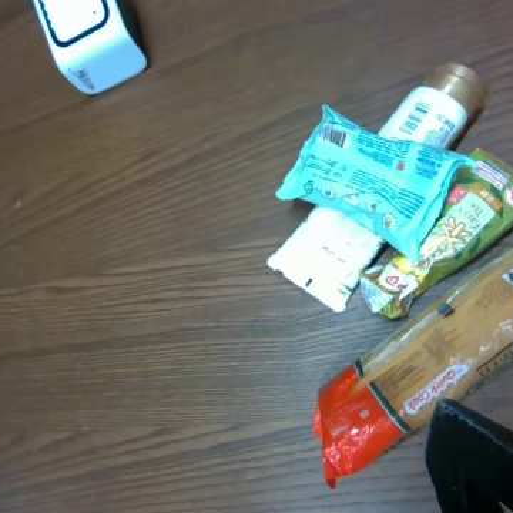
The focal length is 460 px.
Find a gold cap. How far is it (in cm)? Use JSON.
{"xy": [453, 77], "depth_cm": 34.9}
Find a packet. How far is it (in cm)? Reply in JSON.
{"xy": [492, 198], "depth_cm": 32.2}
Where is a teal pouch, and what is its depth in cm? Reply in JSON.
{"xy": [374, 177], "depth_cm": 34.7}
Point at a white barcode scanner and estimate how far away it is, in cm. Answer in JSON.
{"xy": [89, 27], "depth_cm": 48.1}
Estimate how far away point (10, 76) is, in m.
0.61
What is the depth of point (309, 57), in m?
0.45
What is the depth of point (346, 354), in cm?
39.2
